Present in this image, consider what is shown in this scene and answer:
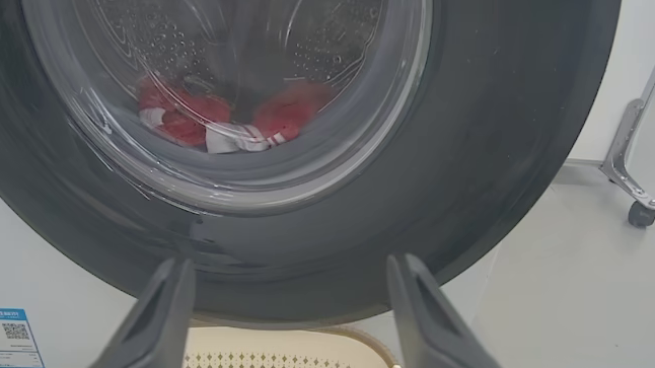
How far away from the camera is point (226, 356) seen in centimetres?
53.1

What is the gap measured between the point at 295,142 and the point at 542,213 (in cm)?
79.0

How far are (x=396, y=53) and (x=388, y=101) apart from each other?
0.128ft

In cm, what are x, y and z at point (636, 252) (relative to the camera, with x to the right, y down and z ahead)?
(59.9, 13.6, 100.0)

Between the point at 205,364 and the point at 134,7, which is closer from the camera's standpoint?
the point at 134,7

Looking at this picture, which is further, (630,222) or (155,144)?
(630,222)

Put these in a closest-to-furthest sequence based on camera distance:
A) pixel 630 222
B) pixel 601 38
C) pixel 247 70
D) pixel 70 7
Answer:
pixel 601 38
pixel 70 7
pixel 247 70
pixel 630 222

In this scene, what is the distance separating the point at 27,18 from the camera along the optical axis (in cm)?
37.2

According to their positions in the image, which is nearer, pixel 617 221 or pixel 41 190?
pixel 41 190

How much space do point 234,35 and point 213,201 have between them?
16.1cm

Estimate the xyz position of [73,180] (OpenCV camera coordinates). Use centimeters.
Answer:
(-21.6, -0.3, 40.7)

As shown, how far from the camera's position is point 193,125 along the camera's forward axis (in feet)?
1.597

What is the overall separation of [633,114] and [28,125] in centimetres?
118.6

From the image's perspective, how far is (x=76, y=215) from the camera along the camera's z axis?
1.353ft

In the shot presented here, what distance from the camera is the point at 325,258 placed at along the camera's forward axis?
38.4 cm

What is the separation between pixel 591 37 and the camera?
10.63 inches

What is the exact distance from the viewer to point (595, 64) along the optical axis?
276 mm

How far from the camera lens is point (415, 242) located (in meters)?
0.370

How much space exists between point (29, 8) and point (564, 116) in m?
0.385

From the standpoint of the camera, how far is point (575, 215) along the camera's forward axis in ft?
3.615

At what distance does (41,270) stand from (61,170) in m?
0.142

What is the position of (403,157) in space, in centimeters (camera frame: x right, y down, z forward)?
(5.9, -2.0, 39.5)

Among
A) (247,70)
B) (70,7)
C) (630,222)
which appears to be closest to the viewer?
(70,7)
